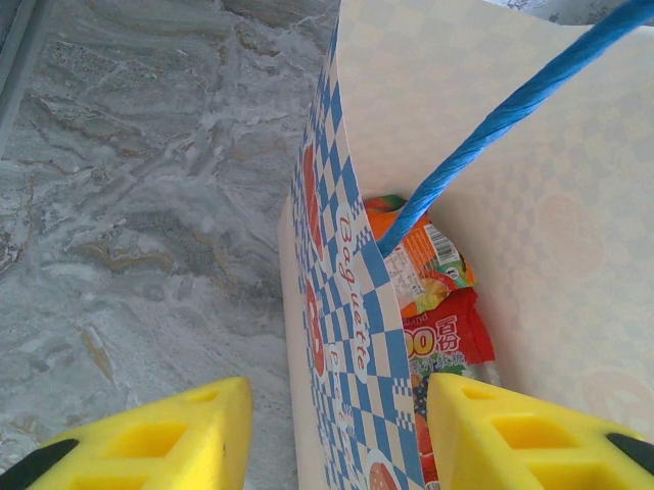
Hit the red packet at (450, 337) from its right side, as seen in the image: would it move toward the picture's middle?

yes

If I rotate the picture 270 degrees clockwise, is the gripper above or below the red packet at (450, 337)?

below

